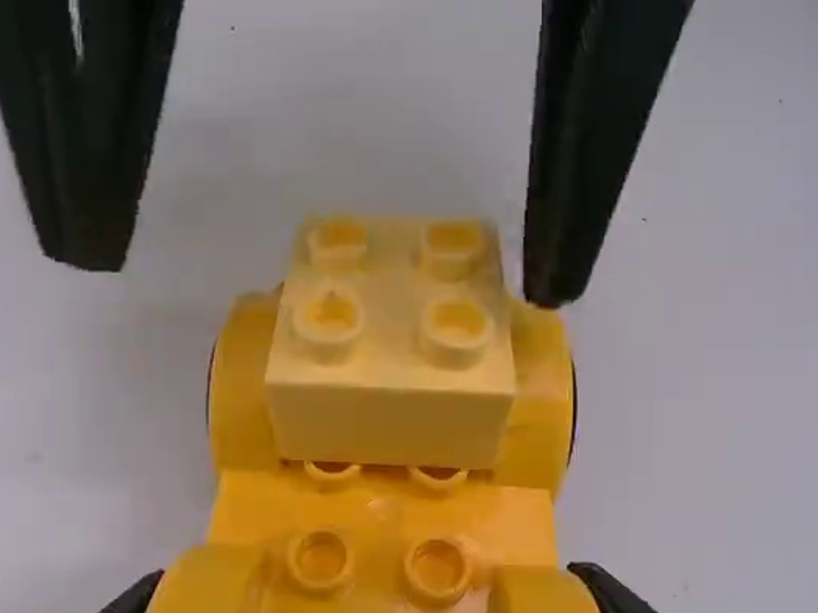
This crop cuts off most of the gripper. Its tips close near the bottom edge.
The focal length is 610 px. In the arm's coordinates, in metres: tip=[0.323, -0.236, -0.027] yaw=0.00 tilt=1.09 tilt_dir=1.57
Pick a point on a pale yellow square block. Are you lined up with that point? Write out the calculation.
Pale yellow square block: pixel (391, 421)
Where the gripper would land if lowered vertically: (370, 601)
Gap right in the image ≈ 0.003 m
Gap up in the image ≈ 0.015 m
Image right, in the arm's axes = (cos(yaw), sin(yaw)) = (cos(0.00), sin(0.00)) = (1.000, 0.000)
Image up, in the arm's axes = (-sin(yaw), cos(yaw)) = (0.000, 1.000)
Move = gap right × image right + gap up × image up = 0.003 × (1.000, 0.000) + 0.015 × (0.000, 1.000) = (0.003, 0.015) m
Goal = tip + move = (0.323, -0.236) + (0.003, 0.015) = (0.326, -0.221) m
Length of the move = √(0.003² + 0.015²) = 0.015 m
Lined up (within 0.02 m)? 0.015 < 0.02, so yes
